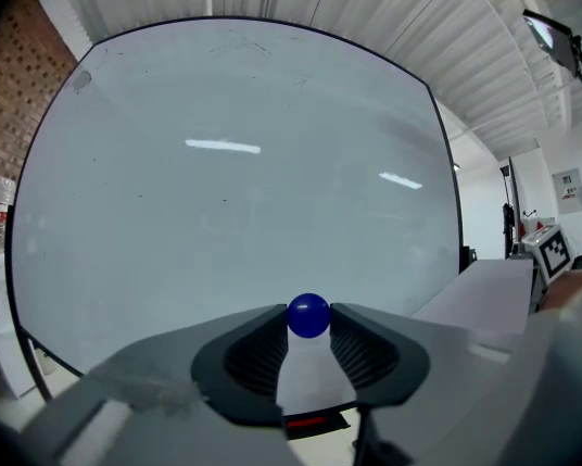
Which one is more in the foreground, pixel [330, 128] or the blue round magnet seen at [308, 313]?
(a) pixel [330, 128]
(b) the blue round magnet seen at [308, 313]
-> b
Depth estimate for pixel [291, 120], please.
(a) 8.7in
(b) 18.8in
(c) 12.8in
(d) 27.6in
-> a
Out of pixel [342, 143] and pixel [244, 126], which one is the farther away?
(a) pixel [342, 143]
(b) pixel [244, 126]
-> a
